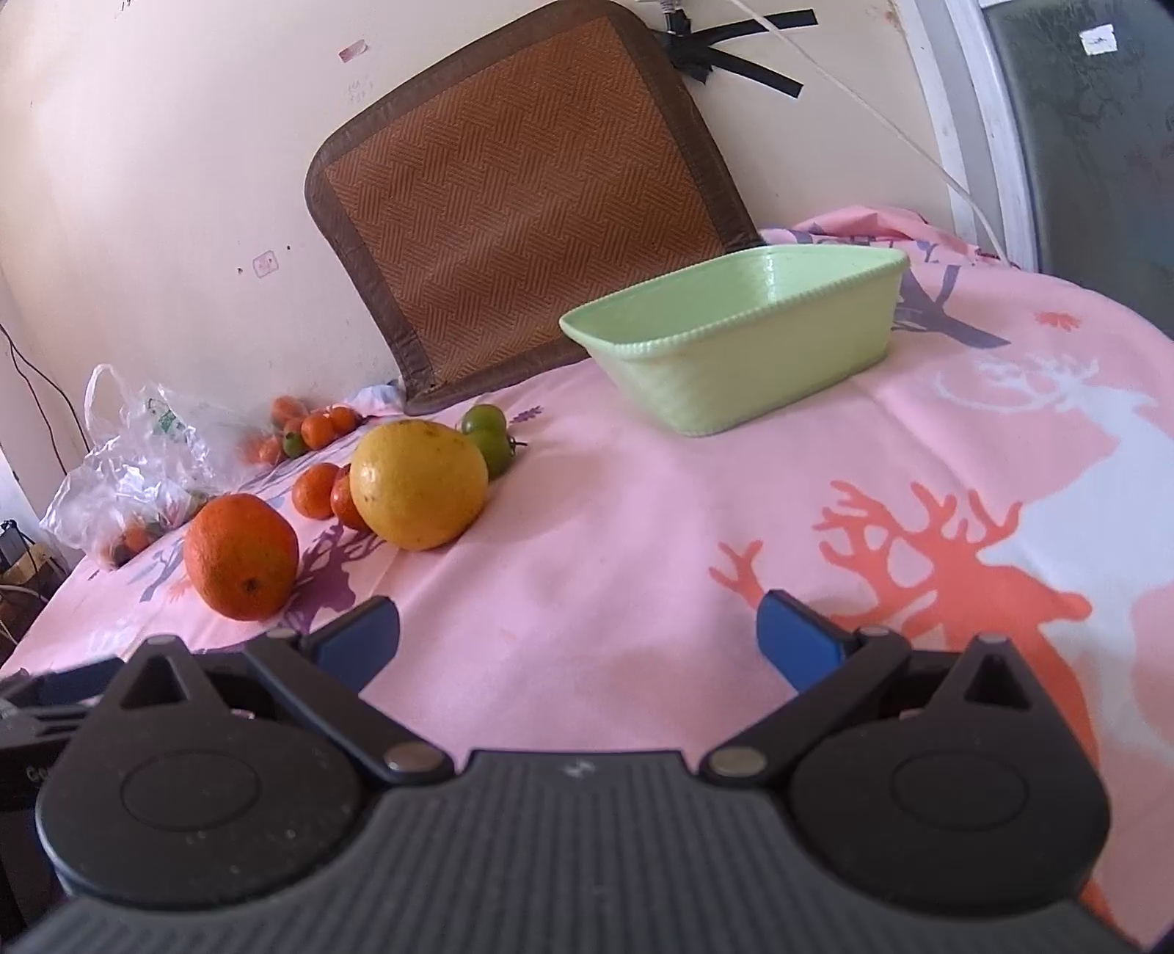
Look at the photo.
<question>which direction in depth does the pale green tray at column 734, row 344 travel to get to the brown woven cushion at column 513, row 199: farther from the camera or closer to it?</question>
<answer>Farther.</answer>
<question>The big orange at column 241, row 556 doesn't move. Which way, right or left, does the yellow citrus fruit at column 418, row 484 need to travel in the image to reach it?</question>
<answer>Left.</answer>
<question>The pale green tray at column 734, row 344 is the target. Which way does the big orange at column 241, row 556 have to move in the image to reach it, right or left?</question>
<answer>Right.</answer>
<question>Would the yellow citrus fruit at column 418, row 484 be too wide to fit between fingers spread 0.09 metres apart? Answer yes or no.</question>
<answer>No.</answer>
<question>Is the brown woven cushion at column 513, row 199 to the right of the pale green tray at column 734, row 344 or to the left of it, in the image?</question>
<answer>Left.</answer>
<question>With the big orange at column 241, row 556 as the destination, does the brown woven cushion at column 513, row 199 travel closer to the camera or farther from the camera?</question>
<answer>Closer.</answer>
